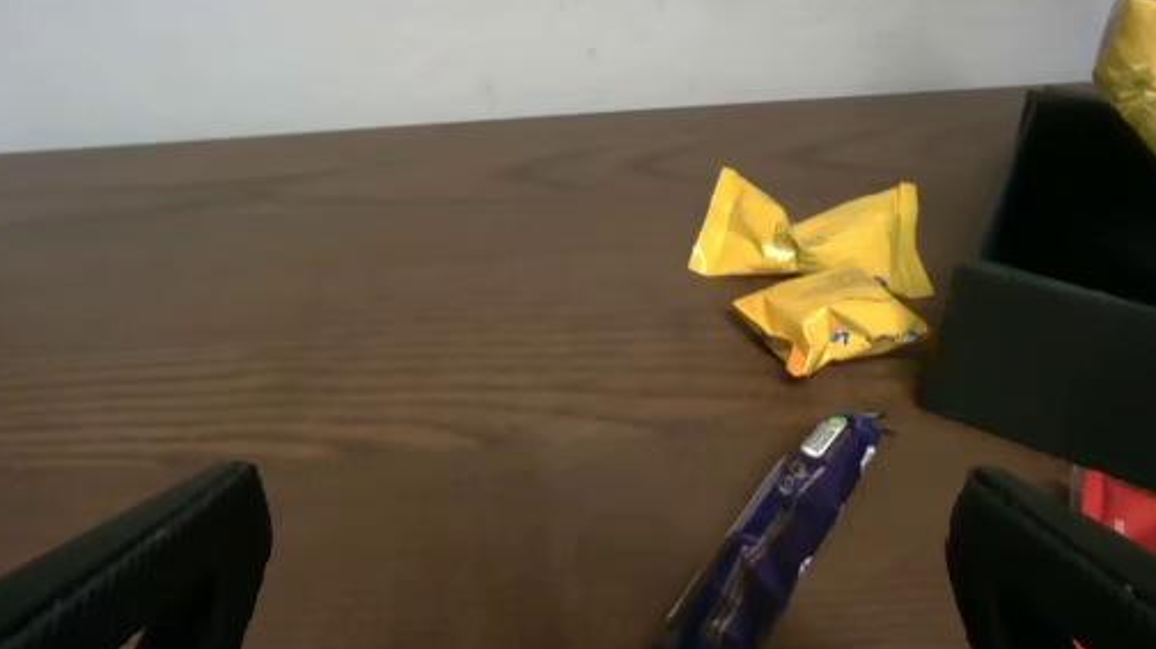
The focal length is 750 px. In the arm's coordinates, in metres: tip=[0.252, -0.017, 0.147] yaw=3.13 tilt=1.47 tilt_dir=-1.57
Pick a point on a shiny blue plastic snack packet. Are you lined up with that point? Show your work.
Shiny blue plastic snack packet: pixel (730, 606)
Going straight down, the gripper lands: below the picture
Error right in the picture ~ 0.032 m
Error up in the picture ~ 0.063 m
Picture right, in the arm's axes = (cos(yaw), sin(yaw)) = (cos(3.13), sin(3.13)) = (-1.000, 0.012)
Picture up, in the arm's axes = (-sin(yaw), cos(yaw)) = (-0.012, -1.000)
Move = error right * picture right + error up * picture up = 0.032 * (-1.000, 0.012) + 0.063 * (-0.012, -1.000) = (-0.033, -0.063) m
Goal = tip + move = (0.252, -0.017) + (-0.033, -0.063) = (0.219, -0.080) m
Distance to move = sqrt((-0.033)**2 + (-0.063)**2) = 0.071 m
Lined up (within 0.02 m)? 0.071 >= 0.02, so no
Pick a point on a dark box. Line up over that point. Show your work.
Dark box: pixel (1134, 354)
Going straight down, the gripper lands: below the picture
Error right in the picture ~ 0.173 m
Error up in the picture ~ 0.126 m
Picture right, in the arm's axes = (cos(yaw), sin(yaw)) = (cos(3.13), sin(3.13)) = (-1.000, 0.012)
Picture up, in the arm's axes = (-sin(yaw), cos(yaw)) = (-0.012, -1.000)
Move = error right * picture right + error up * picture up = 0.173 * (-1.000, 0.012) + 0.126 * (-0.012, -1.000) = (-0.175, -0.124) m
Goal = tip + move = (0.252, -0.017) + (-0.175, -0.124) = (0.077, -0.141) m
Distance to move = sqrt((-0.175)**2 + (-0.124)**2) = 0.214 m
Already lined up (within 0.02 m)? 0.214 >= 0.02, so no
